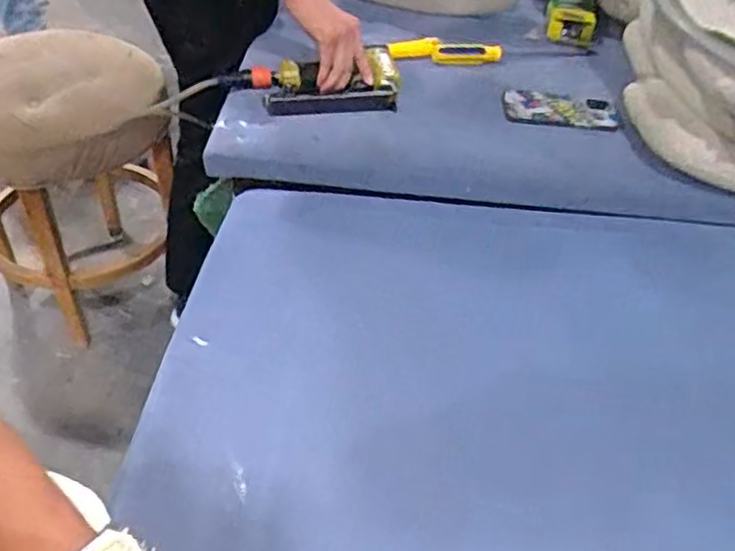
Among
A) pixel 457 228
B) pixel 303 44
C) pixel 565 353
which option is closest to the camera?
pixel 565 353

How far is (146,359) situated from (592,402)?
48.49 inches

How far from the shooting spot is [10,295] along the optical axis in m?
1.717

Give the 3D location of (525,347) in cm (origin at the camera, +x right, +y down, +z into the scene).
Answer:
(17.2, 7.9, 73.9)

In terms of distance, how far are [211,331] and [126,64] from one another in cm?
90.2

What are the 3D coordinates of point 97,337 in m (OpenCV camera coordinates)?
(-0.662, 0.153, 1.670)

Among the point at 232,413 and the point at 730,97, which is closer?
the point at 232,413

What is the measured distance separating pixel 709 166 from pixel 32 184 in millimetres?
1155

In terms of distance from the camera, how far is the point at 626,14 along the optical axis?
111.7 centimetres

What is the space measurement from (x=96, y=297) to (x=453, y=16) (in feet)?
3.674

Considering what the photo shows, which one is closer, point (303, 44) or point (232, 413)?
point (232, 413)

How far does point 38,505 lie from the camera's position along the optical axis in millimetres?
282

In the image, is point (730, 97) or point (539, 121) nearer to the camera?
point (730, 97)

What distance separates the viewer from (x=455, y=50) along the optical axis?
107.9 cm

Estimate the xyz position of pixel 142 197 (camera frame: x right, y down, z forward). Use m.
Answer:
(-0.669, -0.233, 2.024)

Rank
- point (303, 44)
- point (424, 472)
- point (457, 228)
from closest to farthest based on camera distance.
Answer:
point (424, 472) < point (457, 228) < point (303, 44)

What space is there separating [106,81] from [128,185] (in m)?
0.668

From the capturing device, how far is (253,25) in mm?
1167

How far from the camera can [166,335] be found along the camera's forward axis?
5.438ft

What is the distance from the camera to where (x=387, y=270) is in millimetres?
794

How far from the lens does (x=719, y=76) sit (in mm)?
765

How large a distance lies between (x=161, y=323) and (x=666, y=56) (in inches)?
49.90

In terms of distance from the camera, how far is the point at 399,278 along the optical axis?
78.3 centimetres
